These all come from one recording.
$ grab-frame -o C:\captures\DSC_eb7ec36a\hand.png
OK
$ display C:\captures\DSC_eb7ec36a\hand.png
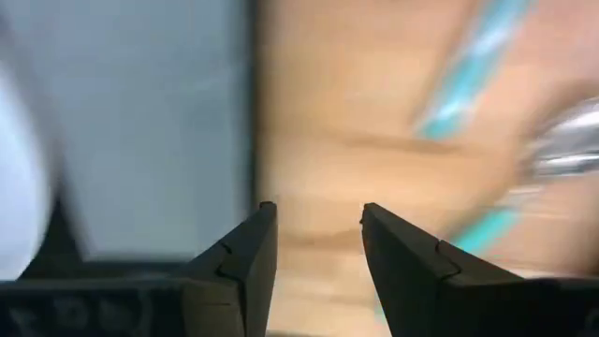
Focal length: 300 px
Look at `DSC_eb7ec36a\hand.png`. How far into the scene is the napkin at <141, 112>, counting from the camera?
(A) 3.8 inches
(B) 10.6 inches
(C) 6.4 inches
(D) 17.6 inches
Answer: (C) 6.4 inches
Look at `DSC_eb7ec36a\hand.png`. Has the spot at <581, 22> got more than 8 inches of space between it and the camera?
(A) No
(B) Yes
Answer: (A) No
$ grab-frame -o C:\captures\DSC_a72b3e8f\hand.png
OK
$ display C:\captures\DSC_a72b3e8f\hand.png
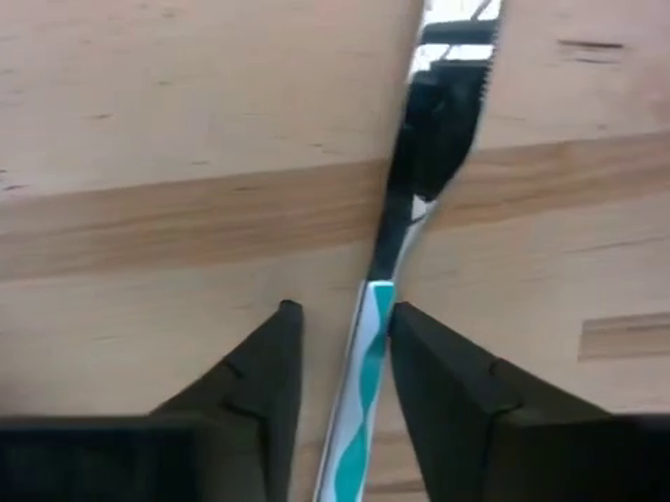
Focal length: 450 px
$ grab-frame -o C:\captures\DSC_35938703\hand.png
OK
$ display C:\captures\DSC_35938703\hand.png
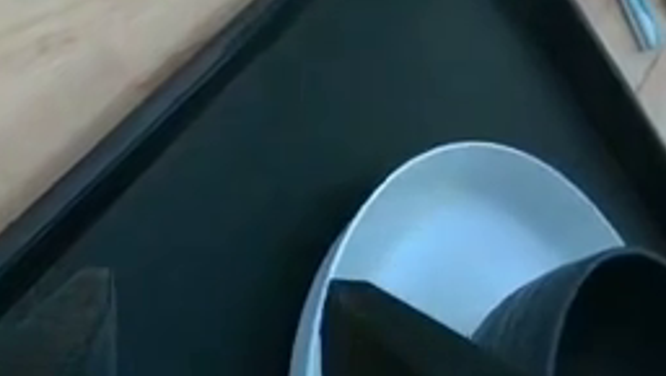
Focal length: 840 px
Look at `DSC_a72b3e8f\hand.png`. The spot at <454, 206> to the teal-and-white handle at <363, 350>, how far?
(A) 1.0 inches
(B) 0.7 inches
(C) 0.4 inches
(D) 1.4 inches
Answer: (D) 1.4 inches
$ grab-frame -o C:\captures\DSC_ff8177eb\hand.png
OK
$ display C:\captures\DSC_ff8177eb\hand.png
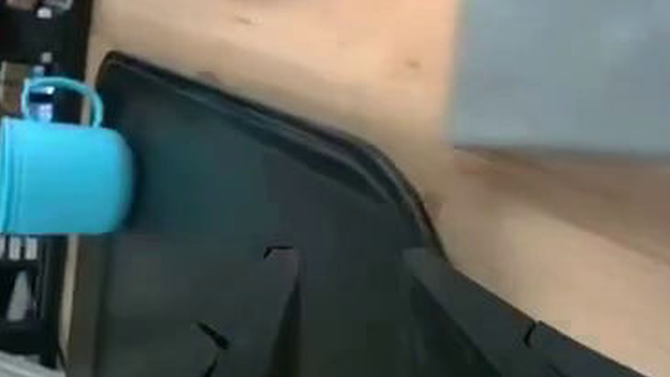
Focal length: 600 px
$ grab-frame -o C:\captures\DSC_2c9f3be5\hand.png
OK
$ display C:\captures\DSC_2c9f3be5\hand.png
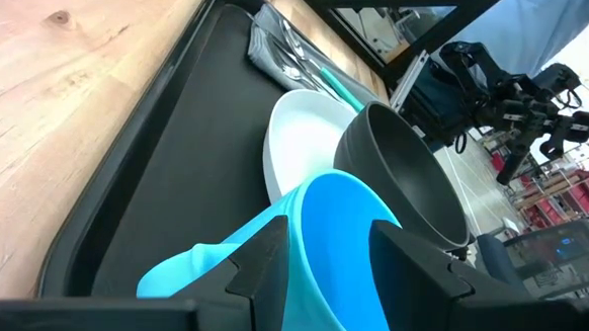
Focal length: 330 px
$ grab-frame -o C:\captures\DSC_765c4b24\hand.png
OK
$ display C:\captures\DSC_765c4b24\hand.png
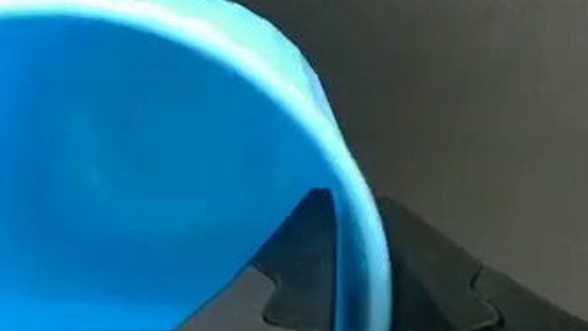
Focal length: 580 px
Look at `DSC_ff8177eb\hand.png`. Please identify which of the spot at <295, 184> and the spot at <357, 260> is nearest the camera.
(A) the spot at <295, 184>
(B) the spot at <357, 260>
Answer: (B) the spot at <357, 260>
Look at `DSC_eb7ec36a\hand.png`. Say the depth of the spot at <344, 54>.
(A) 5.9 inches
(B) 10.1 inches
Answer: (A) 5.9 inches
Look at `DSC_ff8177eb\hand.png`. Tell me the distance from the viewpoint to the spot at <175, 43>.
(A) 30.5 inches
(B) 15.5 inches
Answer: (B) 15.5 inches
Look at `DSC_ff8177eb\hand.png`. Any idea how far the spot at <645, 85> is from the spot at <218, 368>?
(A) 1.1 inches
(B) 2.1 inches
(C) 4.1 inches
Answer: (C) 4.1 inches
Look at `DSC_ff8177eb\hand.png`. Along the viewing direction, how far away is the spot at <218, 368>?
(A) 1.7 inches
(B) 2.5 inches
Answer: (B) 2.5 inches
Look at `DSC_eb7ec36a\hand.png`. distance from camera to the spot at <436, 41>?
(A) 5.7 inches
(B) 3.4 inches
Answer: (A) 5.7 inches
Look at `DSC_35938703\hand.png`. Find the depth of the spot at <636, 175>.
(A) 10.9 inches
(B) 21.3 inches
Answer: (B) 21.3 inches
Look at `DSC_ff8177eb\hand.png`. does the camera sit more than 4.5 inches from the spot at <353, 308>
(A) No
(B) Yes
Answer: (B) Yes
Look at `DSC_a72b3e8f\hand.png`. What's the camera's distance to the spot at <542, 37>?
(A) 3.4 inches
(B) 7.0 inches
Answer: (A) 3.4 inches
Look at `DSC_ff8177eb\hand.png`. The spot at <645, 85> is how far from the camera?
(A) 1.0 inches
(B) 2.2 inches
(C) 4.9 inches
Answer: (C) 4.9 inches
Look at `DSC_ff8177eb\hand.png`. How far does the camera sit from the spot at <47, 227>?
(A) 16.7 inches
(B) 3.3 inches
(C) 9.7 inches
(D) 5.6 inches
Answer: (A) 16.7 inches
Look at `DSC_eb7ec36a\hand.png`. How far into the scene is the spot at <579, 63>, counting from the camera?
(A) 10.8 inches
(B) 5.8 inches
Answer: (B) 5.8 inches
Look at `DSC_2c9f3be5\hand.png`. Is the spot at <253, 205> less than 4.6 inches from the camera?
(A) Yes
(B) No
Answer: (B) No
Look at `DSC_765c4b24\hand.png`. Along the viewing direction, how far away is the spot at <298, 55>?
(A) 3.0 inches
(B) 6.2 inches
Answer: (B) 6.2 inches
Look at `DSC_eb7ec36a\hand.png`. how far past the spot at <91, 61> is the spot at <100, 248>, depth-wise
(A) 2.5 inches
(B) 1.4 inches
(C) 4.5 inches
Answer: (A) 2.5 inches
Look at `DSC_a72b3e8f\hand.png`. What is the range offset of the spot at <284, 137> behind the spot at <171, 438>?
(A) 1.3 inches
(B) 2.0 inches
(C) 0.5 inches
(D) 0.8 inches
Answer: (B) 2.0 inches
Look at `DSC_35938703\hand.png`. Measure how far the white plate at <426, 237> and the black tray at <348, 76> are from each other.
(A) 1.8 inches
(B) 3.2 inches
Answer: (B) 3.2 inches
